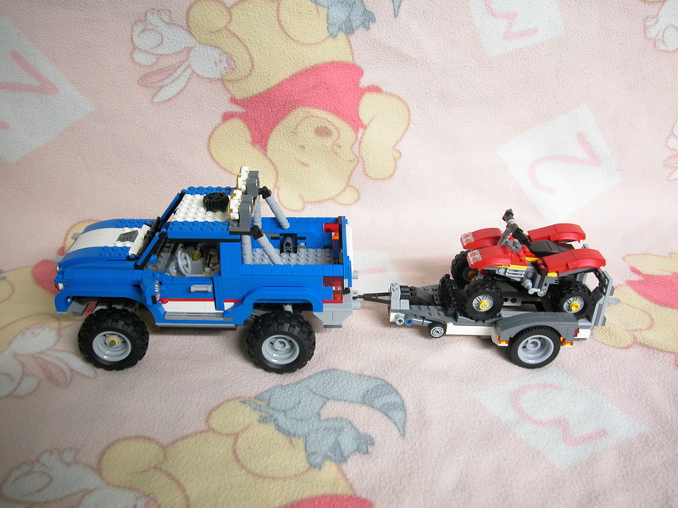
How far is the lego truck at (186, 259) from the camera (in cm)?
48.0
